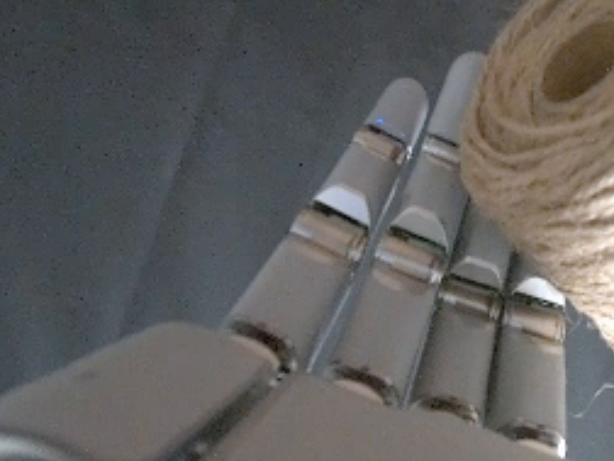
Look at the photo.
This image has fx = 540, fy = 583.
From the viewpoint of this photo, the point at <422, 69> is 18.8 inches away.
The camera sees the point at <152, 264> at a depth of 21.8 inches.
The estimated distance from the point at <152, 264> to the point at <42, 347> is 5.0 inches.
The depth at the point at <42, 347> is 23.2 inches.
